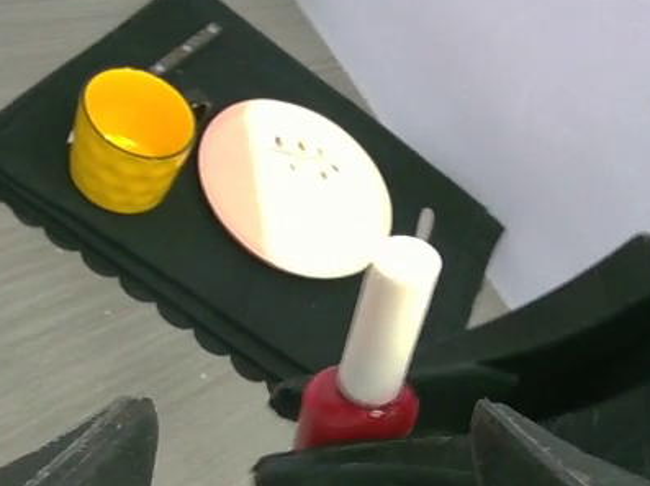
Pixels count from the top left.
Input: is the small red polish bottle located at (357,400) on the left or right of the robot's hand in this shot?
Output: Right
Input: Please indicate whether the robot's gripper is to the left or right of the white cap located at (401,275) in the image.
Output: Left
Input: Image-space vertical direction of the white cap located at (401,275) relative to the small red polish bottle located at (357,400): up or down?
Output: Up
